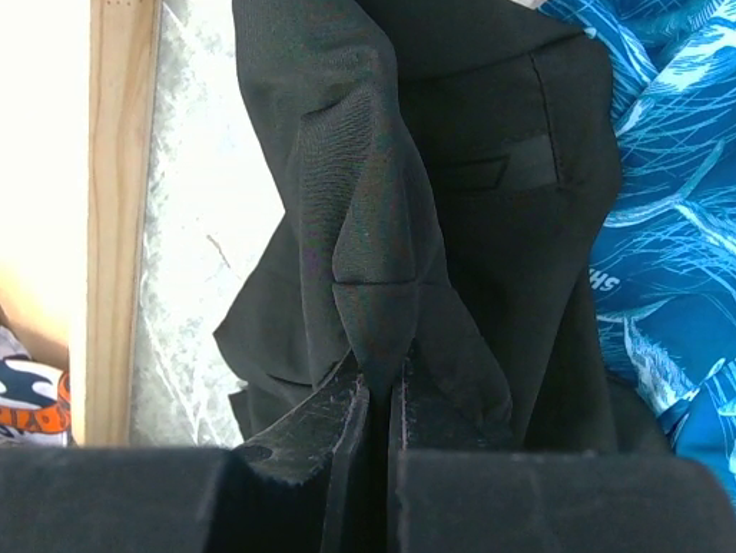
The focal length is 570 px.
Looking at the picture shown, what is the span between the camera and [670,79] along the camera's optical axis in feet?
0.482

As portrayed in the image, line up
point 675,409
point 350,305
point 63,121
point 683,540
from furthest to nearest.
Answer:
point 63,121 → point 675,409 → point 350,305 → point 683,540

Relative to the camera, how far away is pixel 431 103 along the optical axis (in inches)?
6.75

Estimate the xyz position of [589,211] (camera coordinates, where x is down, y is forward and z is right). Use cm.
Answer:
(-2.0, 16.9, 6.8)

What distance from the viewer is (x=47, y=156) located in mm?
454

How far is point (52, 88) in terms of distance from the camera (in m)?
0.421

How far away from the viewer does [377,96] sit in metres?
0.128

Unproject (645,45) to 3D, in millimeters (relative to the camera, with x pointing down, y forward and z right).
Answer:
(-65, 153, 78)

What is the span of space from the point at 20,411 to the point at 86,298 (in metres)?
0.214

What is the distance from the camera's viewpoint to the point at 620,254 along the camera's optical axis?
184mm

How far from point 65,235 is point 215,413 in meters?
0.194

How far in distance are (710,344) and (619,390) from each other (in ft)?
0.159

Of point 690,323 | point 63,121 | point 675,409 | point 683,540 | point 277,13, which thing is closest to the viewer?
point 683,540

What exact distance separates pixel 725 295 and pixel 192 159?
0.332 metres

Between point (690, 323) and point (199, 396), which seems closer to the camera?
point (690, 323)

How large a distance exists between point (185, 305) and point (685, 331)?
0.368 m

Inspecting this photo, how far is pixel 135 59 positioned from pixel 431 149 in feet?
0.860

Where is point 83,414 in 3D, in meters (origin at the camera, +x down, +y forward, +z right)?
(0.118, 0.495, -0.241)

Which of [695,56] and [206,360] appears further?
[206,360]

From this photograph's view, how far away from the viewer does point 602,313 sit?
0.208 m

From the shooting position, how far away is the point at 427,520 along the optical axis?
31 millimetres

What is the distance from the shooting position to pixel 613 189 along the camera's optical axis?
16.5cm

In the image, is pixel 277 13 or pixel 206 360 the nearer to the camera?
pixel 277 13
